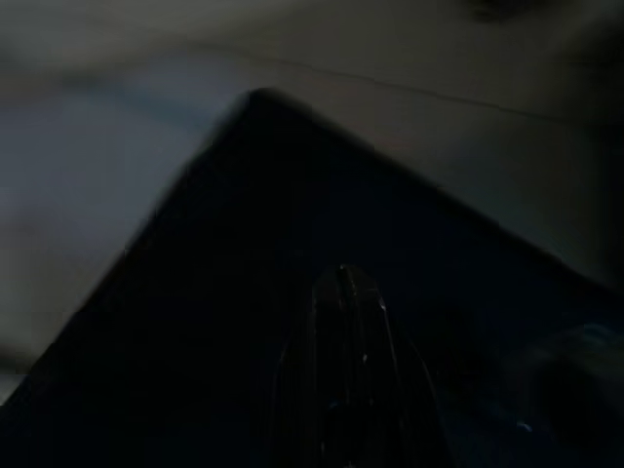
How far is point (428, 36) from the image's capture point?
0.888m

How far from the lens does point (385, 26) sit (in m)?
0.884

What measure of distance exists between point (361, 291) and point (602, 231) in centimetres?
97.1

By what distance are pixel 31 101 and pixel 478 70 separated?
3.182 feet

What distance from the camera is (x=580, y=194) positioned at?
853mm

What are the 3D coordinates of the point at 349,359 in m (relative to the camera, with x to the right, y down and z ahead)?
(0.007, 0.023, 0.074)

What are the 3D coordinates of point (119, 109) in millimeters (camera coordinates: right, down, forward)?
(-402, -265, 805)

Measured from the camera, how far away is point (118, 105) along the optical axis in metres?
0.806

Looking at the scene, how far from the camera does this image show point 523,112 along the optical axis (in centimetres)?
87.4

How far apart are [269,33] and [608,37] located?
2.541 feet

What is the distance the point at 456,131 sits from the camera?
0.852 m

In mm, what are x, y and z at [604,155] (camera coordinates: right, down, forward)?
(657, -185, 872)

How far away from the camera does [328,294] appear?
0.299 feet

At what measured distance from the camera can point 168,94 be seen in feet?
2.666

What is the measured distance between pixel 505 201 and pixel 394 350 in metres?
0.856

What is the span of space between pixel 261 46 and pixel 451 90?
1.412 feet

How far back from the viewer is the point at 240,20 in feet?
2.816

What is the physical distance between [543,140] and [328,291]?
953 millimetres
